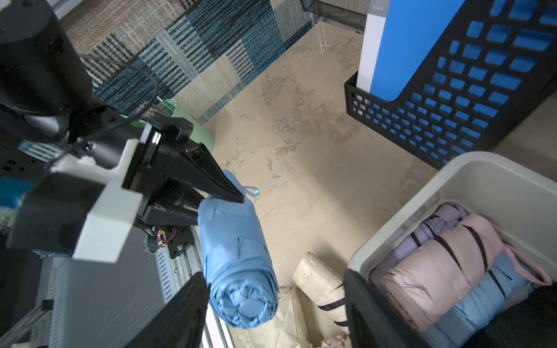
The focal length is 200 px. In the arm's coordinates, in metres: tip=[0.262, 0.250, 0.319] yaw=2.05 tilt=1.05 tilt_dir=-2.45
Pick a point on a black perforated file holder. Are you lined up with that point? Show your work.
Black perforated file holder: pixel (482, 80)
Going straight down, the gripper lands at: (332, 296)
Gap right in the image: about 0.203 m
Gap up in the image: about 0.189 m
Image right, in the arm's axes = (cos(yaw), sin(yaw)) = (cos(2.05), sin(2.05)) = (-0.461, 0.887)
Image up, in the arm's axes = (-sin(yaw), cos(yaw)) = (-0.887, -0.461)
Move = gap right * image right + gap up * image up = 0.203 * (-0.461, 0.887) + 0.189 * (-0.887, -0.461) = (-0.261, 0.093) m
Target = tip + move = (0.262, 0.250) + (-0.261, 0.093) = (0.001, 0.343) m
Distance to move = sqrt((-0.261)^2 + 0.093^2) = 0.277 m
Lined up (within 0.02 m)? 0.277 >= 0.02, so no
